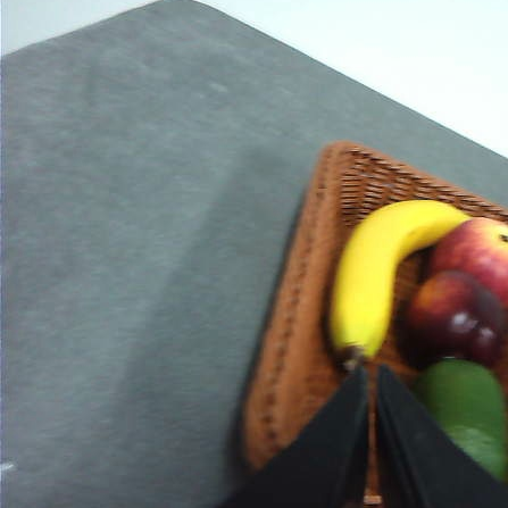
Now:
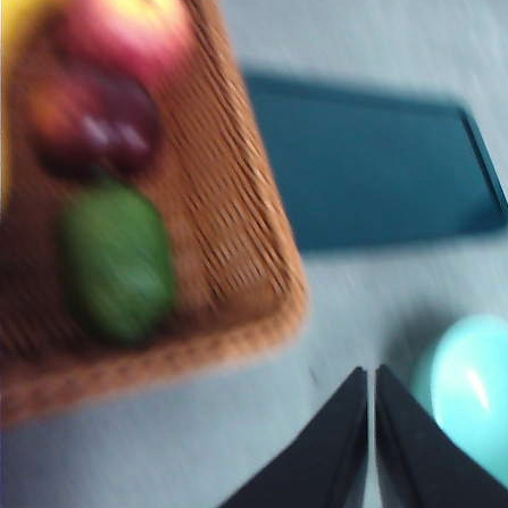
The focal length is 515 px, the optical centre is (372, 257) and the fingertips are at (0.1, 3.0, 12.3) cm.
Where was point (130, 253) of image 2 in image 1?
[480, 411]
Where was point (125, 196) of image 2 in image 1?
[479, 369]
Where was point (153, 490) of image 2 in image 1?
out of view
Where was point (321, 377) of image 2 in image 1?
out of view
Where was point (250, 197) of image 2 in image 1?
out of view
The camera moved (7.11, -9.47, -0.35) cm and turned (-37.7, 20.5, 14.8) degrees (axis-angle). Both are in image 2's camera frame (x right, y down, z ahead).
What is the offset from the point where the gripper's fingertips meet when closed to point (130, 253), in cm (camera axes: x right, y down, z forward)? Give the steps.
Match in image 1: (480, 411)
Lens distortion: small
With the camera's turn undone = (480, 411) rotated by (37.7, -20.5, -14.8) degrees = (279, 50)
Shift in y = 50 − 253 = -203 px
Pixels from centre = 50 − 257 = -207 px
Depth = (focal length × move down − pixels from centre × move ahead) ÷ shift = (515 × (-9.47) − (-207) × (-0.35)) ÷ (-203) = (-4877.05 − 72.45) ÷ (-203) = -4949.5 ÷ (-203) = 24.4 cm
Right of the camera = (x − centre x) × depth ÷ focal length = (130 − 372) × 24.4 ÷ 515 = -11.5 cm
Down from the camera = (y − centre y) × depth ÷ focal length = (253 − 257) × 24.4 ÷ 515 = -0.2 cm
From the fingertips = (right, down, depth) − fingertips = (-11.5, -0.2, 24.4) − (0.1, 3.0, 12.3) = (-11.6, -3.2, 12.1) cm
Would the fingertips close on that exact spot? no
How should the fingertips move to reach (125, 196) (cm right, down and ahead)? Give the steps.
Match in image 1: (479, 369)
Lens distortion: small
With the camera's turn undone = (479, 369) rotated by (37.7, -20.5, -14.8) degrees = (267, 4)
Shift in y = 4 − 196 = -192 px
Pixels from centre = 4 − 257 = -253 px
Depth = (focal length × move down − pixels from centre × move ahead) ÷ shift = (515 × (-9.47) − (-253) × (-0.35)) ÷ (-192) = (-4877.05 − 88.55) ÷ (-192) = -4965.6 ÷ (-192) = 25.9 cm
Right of the camera = (x − centre x) × depth ÷ focal length = (125 − 372) × 25.9 ÷ 515 = -12.4 cm
Down from the camera = (y − centre y) × depth ÷ focal length = (196 − 257) × 25.9 ÷ 515 = -3.1 cm
From the fingertips = (right, down, depth) − fingertips = (-12.4, -3.1, 25.9) − (0.1, 3.0, 12.3) = (-12.5, -6.1, 13.6) cm
Would the fingertips close on that exact spot? no
